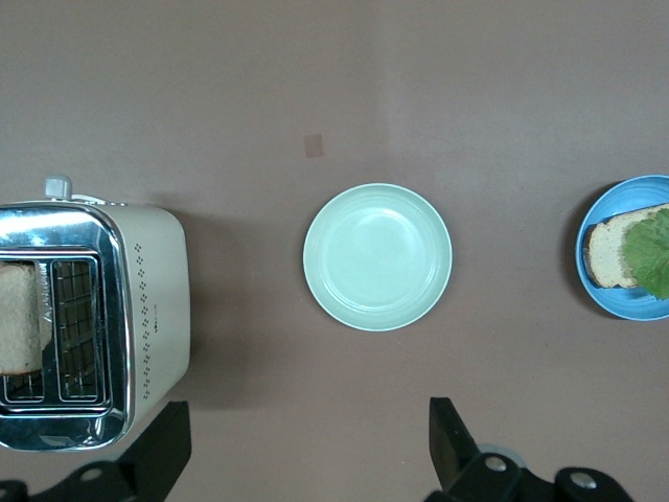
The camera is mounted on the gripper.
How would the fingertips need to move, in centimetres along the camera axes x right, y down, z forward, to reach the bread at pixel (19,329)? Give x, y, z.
-29.1, 0.8, 21.6

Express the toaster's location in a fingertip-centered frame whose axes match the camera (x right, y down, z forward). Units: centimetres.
-22.1, -2.1, 22.1

